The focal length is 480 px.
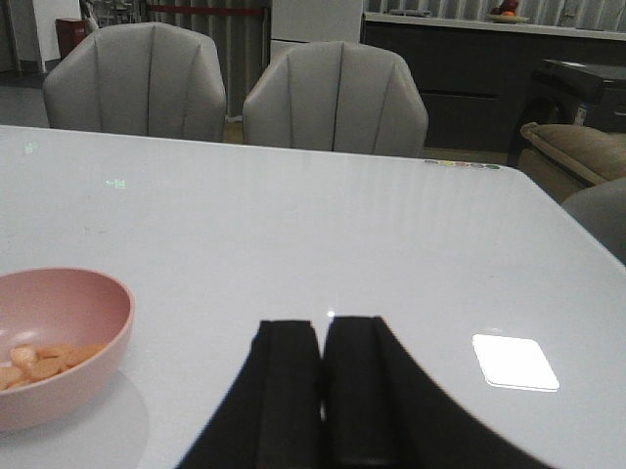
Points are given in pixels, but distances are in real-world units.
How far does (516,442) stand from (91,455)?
27.0 centimetres

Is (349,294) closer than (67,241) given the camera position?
Yes

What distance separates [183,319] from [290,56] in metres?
1.015

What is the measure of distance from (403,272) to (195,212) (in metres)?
0.276

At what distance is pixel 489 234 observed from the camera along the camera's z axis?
622 mm

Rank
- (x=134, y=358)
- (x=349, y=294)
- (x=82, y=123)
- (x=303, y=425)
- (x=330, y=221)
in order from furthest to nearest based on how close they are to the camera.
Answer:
(x=82, y=123) → (x=330, y=221) → (x=349, y=294) → (x=134, y=358) → (x=303, y=425)

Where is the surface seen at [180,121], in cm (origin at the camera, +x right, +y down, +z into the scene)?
(-35.9, -28.2, 133.9)

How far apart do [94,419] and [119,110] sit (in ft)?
3.912

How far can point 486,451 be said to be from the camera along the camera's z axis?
6.8cm

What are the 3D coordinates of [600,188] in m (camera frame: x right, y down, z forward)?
(0.416, -0.050, 0.697)

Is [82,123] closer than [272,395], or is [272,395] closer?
[272,395]

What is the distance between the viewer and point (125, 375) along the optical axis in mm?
351

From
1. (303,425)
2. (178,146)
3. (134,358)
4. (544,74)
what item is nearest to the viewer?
(303,425)

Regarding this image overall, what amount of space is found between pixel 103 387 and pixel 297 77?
3.578ft

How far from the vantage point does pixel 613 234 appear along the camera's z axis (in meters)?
0.653

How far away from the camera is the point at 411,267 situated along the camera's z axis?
1.735 feet

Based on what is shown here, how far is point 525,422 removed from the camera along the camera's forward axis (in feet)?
1.111

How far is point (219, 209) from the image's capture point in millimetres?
635

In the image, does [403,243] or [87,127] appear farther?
[87,127]

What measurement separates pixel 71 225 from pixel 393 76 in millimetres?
919

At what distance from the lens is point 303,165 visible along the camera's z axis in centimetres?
82.5

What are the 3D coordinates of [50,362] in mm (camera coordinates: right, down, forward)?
(-180, 97, 337)

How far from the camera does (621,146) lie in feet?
4.287
